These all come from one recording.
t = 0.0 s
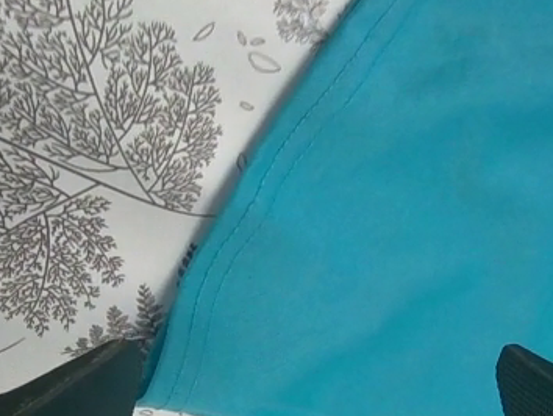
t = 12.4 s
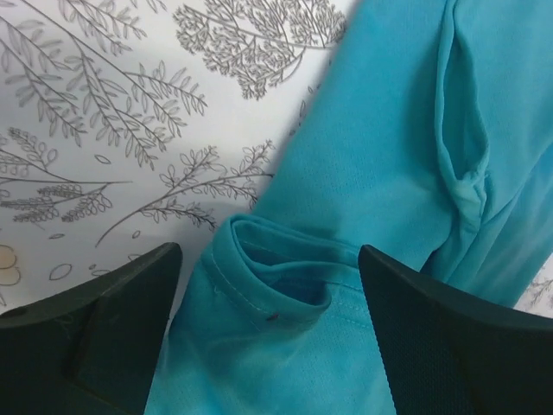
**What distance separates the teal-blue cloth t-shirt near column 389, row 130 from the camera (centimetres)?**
16.3 centimeters

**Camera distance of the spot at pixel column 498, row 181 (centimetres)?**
17.0 centimeters

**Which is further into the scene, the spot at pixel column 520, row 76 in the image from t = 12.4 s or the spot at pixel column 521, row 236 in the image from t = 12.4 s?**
The spot at pixel column 521, row 236 in the image from t = 12.4 s

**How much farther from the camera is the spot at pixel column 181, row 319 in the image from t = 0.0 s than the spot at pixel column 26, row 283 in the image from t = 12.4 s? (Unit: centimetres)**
7.1 centimeters

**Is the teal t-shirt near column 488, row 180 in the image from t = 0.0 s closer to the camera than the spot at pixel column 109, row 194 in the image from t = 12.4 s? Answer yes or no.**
No

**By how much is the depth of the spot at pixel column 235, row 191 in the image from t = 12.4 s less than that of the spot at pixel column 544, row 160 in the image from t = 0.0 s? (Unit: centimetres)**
10.0 centimeters

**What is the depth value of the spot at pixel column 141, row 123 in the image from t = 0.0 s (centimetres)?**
18.5 centimeters

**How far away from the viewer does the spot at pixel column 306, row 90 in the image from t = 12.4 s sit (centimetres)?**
15.4 centimeters

